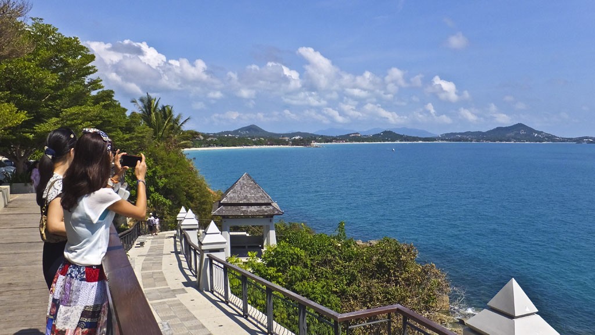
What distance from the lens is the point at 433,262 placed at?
27125mm

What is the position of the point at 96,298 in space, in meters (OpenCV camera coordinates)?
(-1.39, 0.91, 2.70)

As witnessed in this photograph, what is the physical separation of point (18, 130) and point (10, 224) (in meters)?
10.9

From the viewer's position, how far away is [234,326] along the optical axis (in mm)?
7254

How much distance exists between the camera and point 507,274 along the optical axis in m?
25.0

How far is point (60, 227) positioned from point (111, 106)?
3714cm

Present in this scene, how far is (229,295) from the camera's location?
350 inches

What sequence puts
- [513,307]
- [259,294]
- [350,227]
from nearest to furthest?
[513,307] → [259,294] → [350,227]

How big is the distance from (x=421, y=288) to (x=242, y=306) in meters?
7.78

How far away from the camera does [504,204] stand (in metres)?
51.3

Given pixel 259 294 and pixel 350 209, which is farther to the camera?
pixel 350 209

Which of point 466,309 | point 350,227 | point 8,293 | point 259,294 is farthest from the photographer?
point 350,227

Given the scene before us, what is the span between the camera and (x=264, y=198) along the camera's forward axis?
2089 cm

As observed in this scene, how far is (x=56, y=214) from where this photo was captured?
3002mm

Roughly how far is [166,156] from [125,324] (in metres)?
30.1

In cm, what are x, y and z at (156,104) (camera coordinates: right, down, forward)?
(-1650, -731, 4572)

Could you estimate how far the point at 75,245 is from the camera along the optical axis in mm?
2689

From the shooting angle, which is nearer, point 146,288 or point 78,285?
point 78,285

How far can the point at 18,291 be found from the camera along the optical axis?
5938 millimetres

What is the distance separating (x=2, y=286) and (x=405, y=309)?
611cm

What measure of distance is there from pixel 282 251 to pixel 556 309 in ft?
52.6

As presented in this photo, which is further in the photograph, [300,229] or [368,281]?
[300,229]

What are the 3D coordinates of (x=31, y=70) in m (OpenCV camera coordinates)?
(-13.15, -4.81, 19.31)
